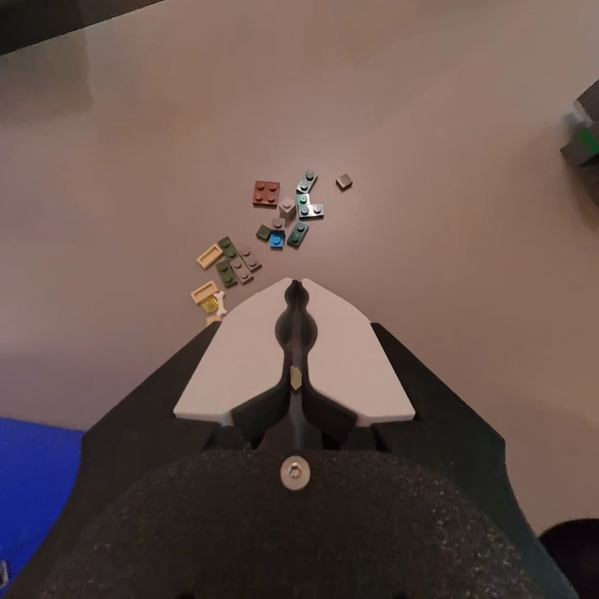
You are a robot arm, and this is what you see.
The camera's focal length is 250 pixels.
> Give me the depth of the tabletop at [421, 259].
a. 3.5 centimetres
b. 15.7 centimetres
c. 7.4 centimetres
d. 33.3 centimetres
b.
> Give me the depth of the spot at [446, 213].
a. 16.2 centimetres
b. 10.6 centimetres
a.
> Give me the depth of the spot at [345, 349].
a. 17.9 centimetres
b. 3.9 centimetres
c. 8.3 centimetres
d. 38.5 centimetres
c.
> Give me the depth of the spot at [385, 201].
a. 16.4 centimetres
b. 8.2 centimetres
a.
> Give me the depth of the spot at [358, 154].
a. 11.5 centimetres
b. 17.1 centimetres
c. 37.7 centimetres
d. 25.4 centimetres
b.
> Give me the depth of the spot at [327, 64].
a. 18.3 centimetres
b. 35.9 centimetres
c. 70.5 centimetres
a.
